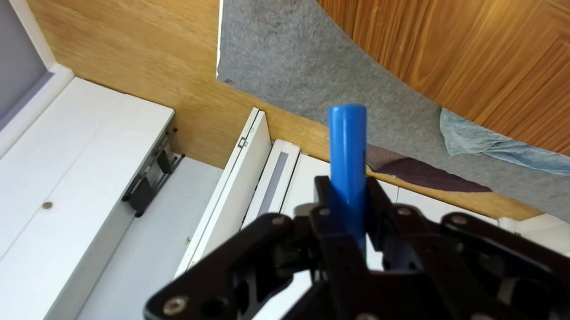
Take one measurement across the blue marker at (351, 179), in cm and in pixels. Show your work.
Physical size ≈ 1.6 cm
Endpoints: (331, 179), (365, 179)
Size in the image = 365 − 331 = 34 px
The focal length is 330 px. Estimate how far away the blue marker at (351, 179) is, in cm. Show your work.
Distance from the camera = focal length × physical size / size in the image = 330 × 1.6 / 34 = 15.5 cm
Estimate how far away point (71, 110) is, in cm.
240.1
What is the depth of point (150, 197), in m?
2.509
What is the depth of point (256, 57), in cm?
103.1
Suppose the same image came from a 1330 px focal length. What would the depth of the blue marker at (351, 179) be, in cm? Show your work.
Distance from the camera = focal length × physical size / size in the image = 1330 × 1.6 / 34 = 62.6 cm
